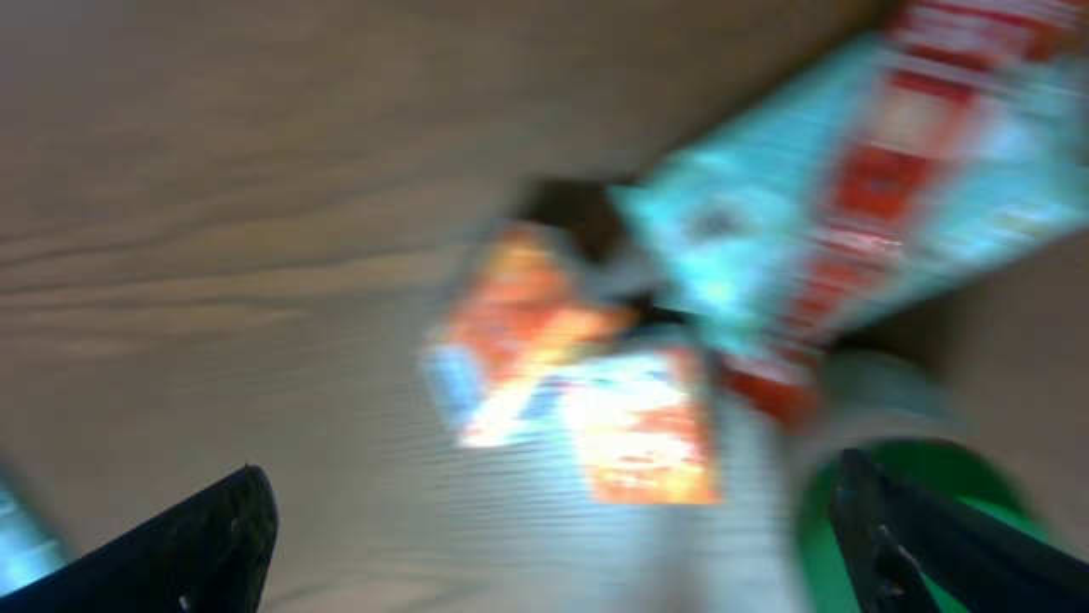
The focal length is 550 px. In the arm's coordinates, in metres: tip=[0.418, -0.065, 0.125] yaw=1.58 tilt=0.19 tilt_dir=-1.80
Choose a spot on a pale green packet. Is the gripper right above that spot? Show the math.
Pale green packet: pixel (720, 210)
Going straight down, the gripper lands at: (595, 300)
Offset right in the picture ~ 0.038 m
Offset up in the picture ~ 0.029 m
Picture right, in the arm's axes = (cos(yaw), sin(yaw)) = (cos(1.58), sin(1.58)) = (-0.009, 1.000)
Picture up, in the arm's axes = (-sin(yaw), cos(yaw)) = (-1.000, -0.009)
Move = offset right * picture right + offset up * picture up = 0.038 * (-0.009, 1.000) + 0.029 * (-1.000, -0.009) = (-0.029, 0.038) m
Goal = tip + move = (0.418, -0.065) + (-0.029, 0.038) = (0.389, -0.027) m
Length of the move = sqrt((-0.029)**2 + 0.038**2) = 0.048 m
Lined up (within 0.02 m)? 0.048 >= 0.02, so no
